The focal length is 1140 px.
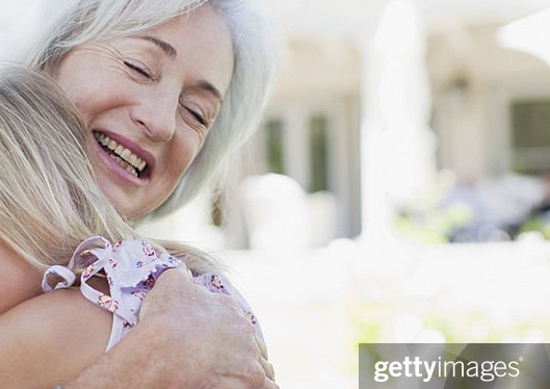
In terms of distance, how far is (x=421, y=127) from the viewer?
33.8 ft

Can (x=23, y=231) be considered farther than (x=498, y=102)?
No

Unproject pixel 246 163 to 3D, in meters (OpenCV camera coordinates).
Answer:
(-0.08, -0.08, 3.15)

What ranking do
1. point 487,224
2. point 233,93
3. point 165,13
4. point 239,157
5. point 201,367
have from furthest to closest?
1. point 487,224
2. point 239,157
3. point 233,93
4. point 165,13
5. point 201,367

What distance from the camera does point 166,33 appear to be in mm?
1619

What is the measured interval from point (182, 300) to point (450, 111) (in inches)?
524

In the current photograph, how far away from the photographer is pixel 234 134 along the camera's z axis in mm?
1935

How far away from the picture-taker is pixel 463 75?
1428 centimetres

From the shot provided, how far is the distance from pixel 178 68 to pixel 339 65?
43.2 ft

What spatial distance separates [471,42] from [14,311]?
1272 cm

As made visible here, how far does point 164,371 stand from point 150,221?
0.84m

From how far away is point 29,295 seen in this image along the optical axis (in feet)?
4.04

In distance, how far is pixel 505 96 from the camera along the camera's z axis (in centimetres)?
1423

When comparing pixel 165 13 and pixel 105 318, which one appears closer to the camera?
pixel 105 318

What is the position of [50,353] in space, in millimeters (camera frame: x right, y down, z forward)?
(-221, 156, 1107)

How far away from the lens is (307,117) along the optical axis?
1504 cm

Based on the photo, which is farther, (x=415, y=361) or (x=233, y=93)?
(x=415, y=361)

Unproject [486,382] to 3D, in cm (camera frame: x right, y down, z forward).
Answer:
(70, 62, 375)

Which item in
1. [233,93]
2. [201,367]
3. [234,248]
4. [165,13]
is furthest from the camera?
[234,248]

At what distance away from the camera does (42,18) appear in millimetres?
1671

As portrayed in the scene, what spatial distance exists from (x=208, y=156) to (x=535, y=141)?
41.6 feet

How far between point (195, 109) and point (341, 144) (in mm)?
13267

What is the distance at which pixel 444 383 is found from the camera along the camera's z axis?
3.80 metres
